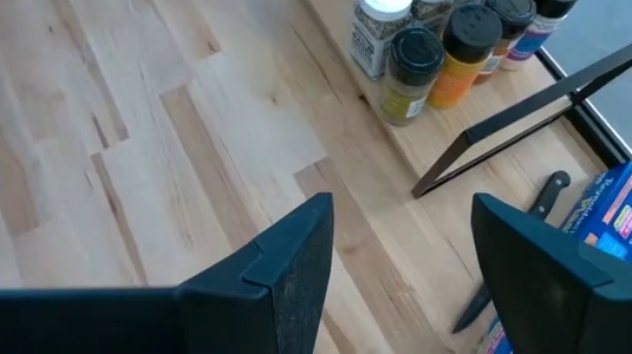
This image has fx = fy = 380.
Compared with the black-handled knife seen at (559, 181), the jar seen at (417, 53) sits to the left in the photo.
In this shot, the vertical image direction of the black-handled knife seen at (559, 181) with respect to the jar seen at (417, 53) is down.
